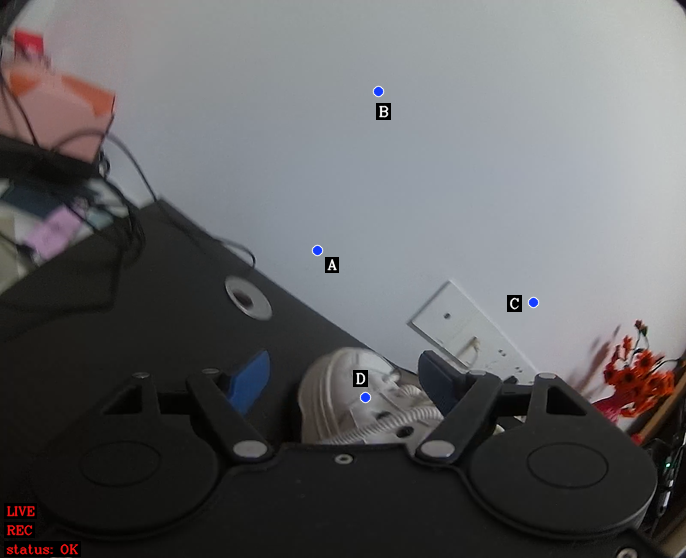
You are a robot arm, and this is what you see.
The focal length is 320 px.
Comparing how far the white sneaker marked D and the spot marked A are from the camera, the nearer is the white sneaker marked D.
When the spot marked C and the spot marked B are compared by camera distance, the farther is the spot marked C.
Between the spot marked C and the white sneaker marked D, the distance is 48 centimetres.
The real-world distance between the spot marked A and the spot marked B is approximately 23 centimetres.
